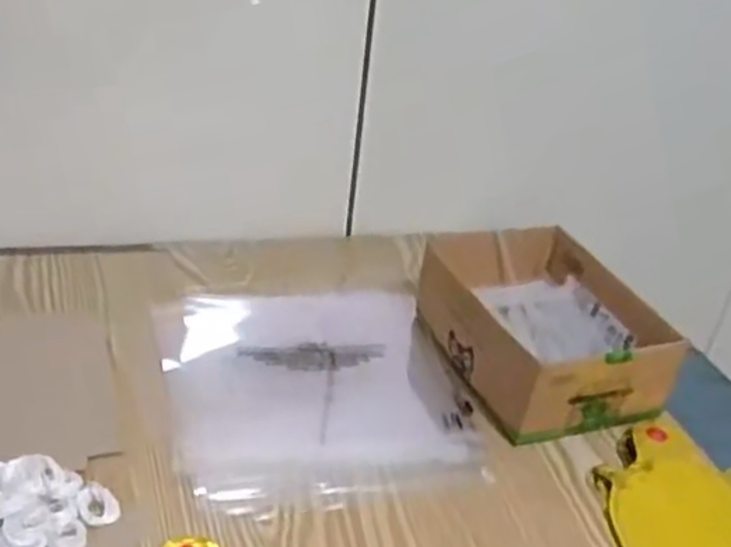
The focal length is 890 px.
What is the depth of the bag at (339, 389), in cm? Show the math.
Endpoints: (167, 406), (472, 409)
True span ≈ 21.7 cm
Span in pixels = √((472 - 167)² + (409 - 406)²) = 305 px
Depth = focal length · true span / span in pixels = 890 · 21.7 / 305 = 63.3 cm
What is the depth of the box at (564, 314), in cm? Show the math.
Endpoints: (434, 339), (685, 339)
True span ≈ 18.9 cm
Span in pixels = 685 - 434 = 251 px
Depth = focal length · true span / span in pixels = 890 · 18.9 / 251 = 67.0 cm
